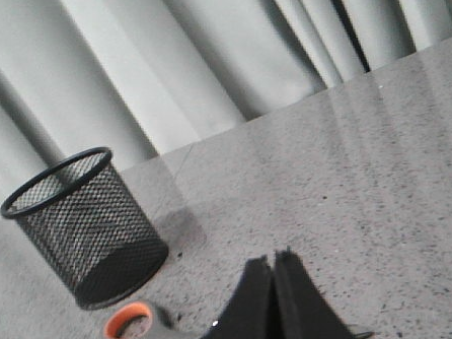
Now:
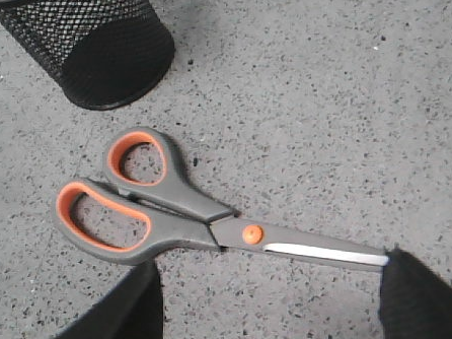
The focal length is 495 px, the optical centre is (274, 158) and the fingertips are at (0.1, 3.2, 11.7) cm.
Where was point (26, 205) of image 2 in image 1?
out of view
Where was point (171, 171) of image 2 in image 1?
[156, 321]
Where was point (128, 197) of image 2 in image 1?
out of view
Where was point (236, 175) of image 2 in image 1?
[213, 315]
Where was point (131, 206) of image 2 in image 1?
out of view
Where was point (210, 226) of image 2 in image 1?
out of view
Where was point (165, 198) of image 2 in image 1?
out of view
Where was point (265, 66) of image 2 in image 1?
[237, 240]
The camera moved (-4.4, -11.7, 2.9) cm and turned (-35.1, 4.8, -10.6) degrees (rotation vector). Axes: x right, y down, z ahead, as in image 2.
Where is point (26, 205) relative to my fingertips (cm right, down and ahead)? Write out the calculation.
Match in image 1: out of view, so can't triangulate
Depth ≈ 30.0 cm
Right of the camera = (x − centre x) × depth ÷ focal length = (26 − 274) × 30.0 ÷ 495 = -15.0 cm
Down from the camera = (y − centre y) × depth ÷ focal length = (205 − 158) × 30.0 ÷ 495 = 2.8 cm
Offset = (right, down, depth) − fingertips = (-15.0, 2.8, 30.0) − (0.1, 3.2, 11.7) = (-15.1, -0.4, 18.3) cm
Between the fingers? no
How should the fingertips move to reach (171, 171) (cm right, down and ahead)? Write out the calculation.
Match in image 1: (156, 321)
Lens distortion: small
Without the rotation = (156, 321) rotated by (35.1, -4.8, 10.6) degrees = (110, -20)
Parallax in y = -20 − 171 = -191 px
Pixels from centre = -20 − 158 = -178 px
Depth = (focal length × move down − pixels from centre × move ahead) ÷ parallax = (495 × (-11.7) − (-178) × 2.9) ÷ (-191) = (-5791.5 − (-516.2)) ÷ (-191) = -5275.3 ÷ (-191) = 27.6 cm
Right of the camera = (x − centre x) × depth ÷ focal length = (171 − 274) × 27.6 ÷ 495 = -5.7 cm
Down from the camera = (y − centre y) × depth ÷ focal length = (171 − 158) × 27.6 ÷ 495 = 0.7 cm
Offset = (right, down, depth) − fingertips = (-5.7, 0.7, 27.6) − (0.1, 3.2, 11.7) = (-5.8, -2.5, 15.9) cm
Between the fingers? no
